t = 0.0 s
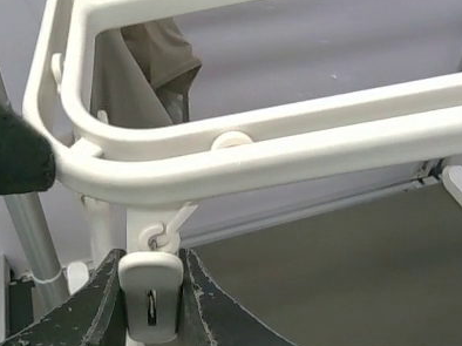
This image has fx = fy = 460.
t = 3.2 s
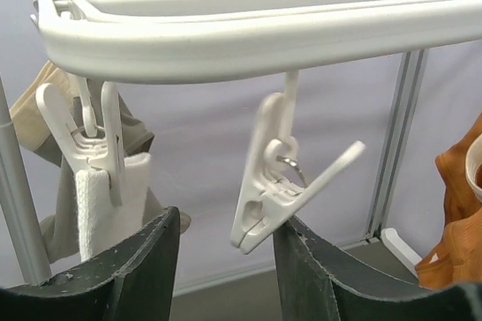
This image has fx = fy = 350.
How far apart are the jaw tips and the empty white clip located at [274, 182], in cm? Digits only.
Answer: 4.4
